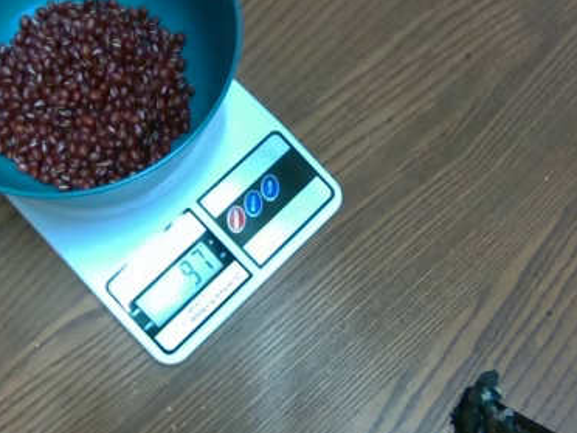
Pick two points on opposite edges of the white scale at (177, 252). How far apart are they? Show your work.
Physical size ≈ 15.3 cm
Opposite edges: (89, 286), (271, 113)
Size in the image = √((271 - 89)² + (286 - 113)²) = 251 px
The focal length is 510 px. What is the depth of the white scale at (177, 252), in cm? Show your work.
Distance from the camera = focal length · physical size / size in the image = 510 · 15.3 / 251 = 31.1 cm
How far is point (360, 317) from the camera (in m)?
0.311
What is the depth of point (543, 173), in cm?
33.5
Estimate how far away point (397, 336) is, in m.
0.309
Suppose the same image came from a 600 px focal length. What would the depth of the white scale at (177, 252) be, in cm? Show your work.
Distance from the camera = focal length · physical size / size in the image = 600 · 15.3 / 251 = 36.6 cm
